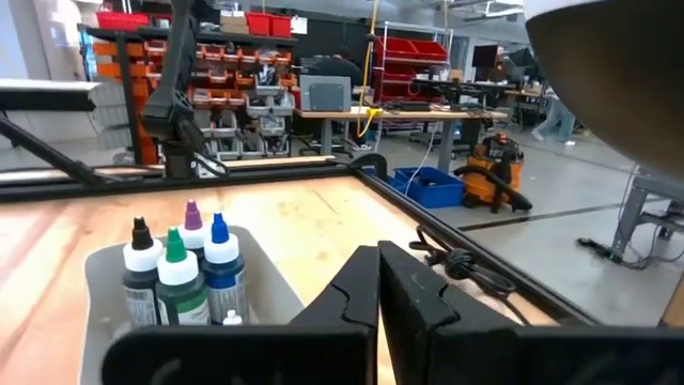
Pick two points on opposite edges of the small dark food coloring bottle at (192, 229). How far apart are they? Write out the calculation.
Physical size ~ 4.1 cm
Edges: (185, 212), (203, 257)
Apparent size = sqrt((203 - 185)**2 + (257 - 212)**2) = 48 px
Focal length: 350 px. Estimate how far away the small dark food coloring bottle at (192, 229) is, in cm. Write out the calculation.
Depth = focal length * physical size / apparent size = 350 * 4.1 / 48 = 29.9 cm
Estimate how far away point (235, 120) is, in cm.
216.5
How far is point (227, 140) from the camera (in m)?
2.172
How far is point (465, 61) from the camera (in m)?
5.069
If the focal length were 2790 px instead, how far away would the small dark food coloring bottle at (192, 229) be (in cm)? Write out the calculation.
Depth = focal length * physical size / apparent size = 2790 * 4.1 / 48 = 238.3 cm
